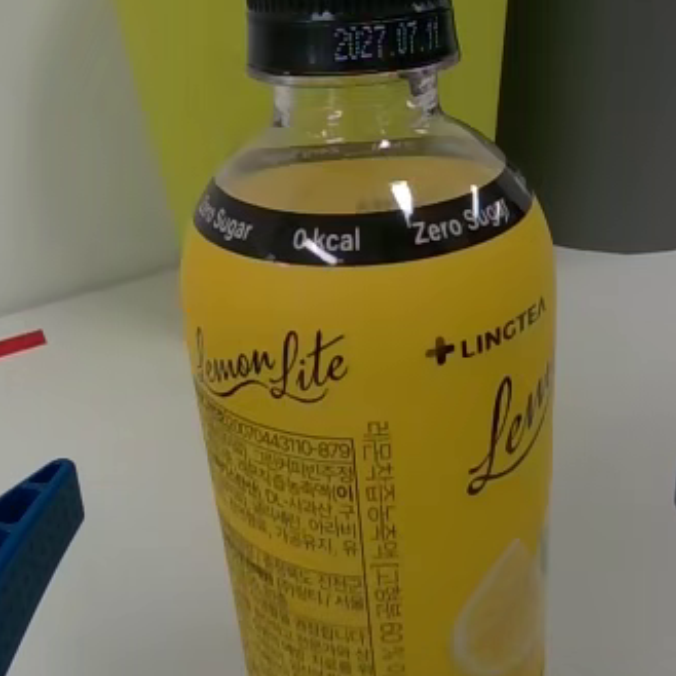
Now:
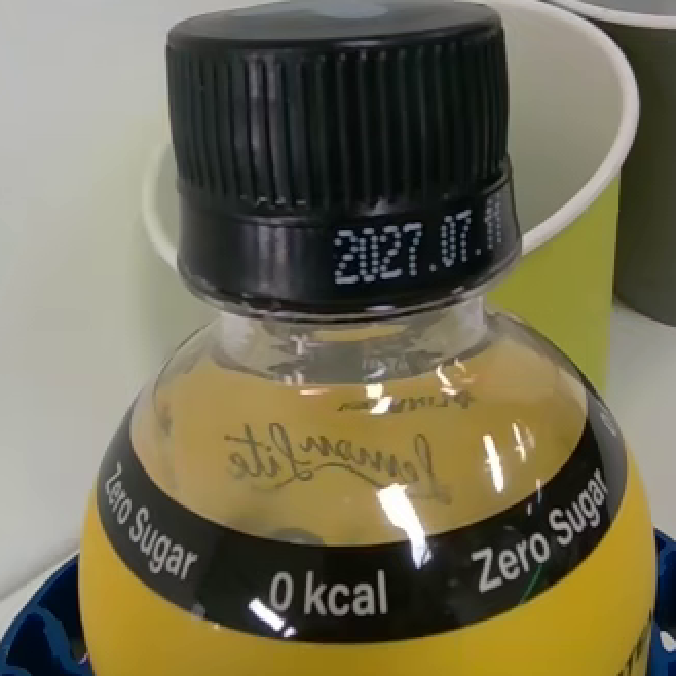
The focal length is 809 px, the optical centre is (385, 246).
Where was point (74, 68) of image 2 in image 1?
out of view
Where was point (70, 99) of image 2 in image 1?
out of view
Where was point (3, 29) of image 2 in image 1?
out of view
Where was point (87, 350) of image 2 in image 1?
out of view
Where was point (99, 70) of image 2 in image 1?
out of view
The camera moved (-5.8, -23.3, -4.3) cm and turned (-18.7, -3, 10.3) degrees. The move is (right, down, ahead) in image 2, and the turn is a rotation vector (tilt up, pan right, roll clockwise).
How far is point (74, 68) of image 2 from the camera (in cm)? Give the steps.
Same point in image 1: out of view, so can't triangulate
Depth by eye ≈ 35.4 cm
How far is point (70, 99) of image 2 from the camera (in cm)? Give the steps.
Same point in image 1: out of view, so can't triangulate
Depth by eye ≈ 36.0 cm
